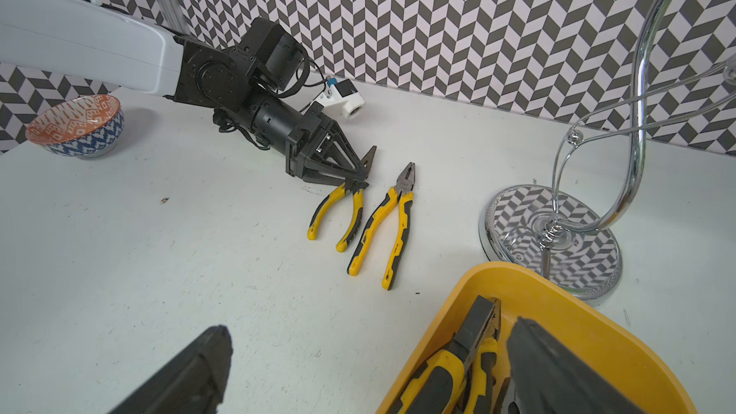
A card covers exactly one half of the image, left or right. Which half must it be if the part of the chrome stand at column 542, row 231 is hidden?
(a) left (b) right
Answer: (b) right
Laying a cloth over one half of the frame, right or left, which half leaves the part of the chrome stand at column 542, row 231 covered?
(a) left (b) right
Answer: (b) right
